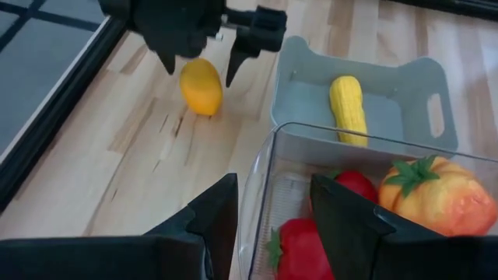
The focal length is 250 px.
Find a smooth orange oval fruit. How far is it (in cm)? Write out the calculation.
Pixel: (201, 88)
Edges: (183, 97), (219, 79)
Apparent size = sqrt((219 - 183)**2 + (97 - 79)**2) = 40 px
True size ~ 5.1 cm
Depth = focal length * true size / apparent size = 250 * 5.1 / 40 = 31.9 cm
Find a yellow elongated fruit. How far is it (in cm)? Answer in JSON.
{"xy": [346, 96], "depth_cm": 32.5}
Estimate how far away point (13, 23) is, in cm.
155.9
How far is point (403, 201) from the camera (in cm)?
20.4
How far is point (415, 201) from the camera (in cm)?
19.7
